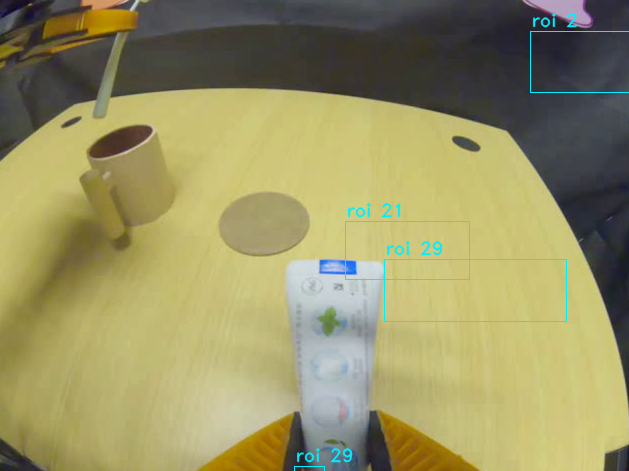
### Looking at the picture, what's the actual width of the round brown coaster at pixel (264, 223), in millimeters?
It measures about 96 millimetres.

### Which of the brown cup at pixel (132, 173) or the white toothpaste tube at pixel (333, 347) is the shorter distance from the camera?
The white toothpaste tube is nearer.

